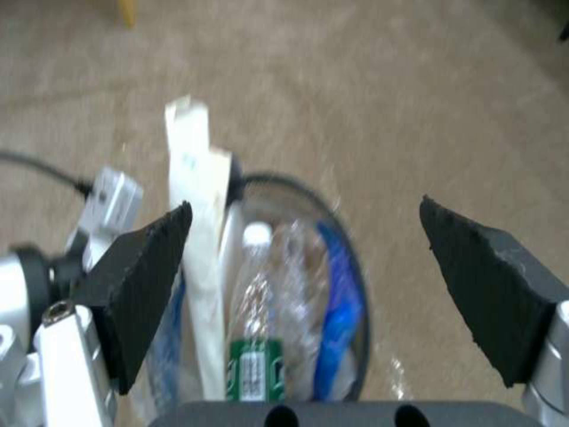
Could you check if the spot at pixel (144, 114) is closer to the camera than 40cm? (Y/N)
N
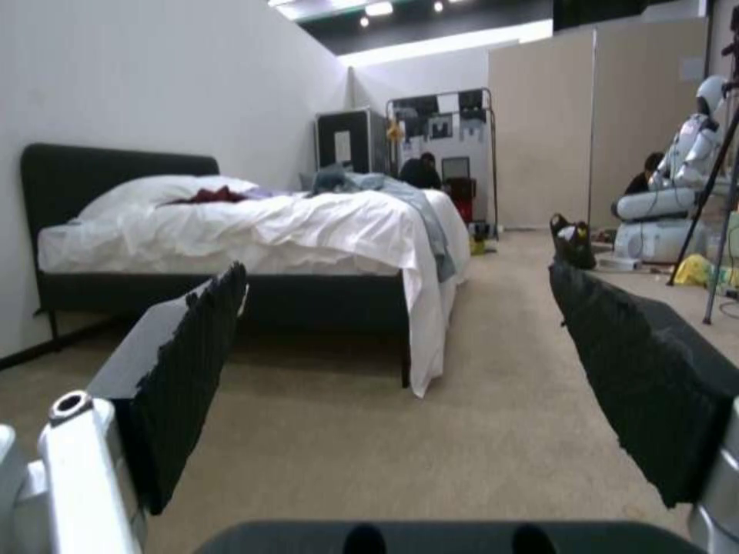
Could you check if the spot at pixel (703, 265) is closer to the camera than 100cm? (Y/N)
N
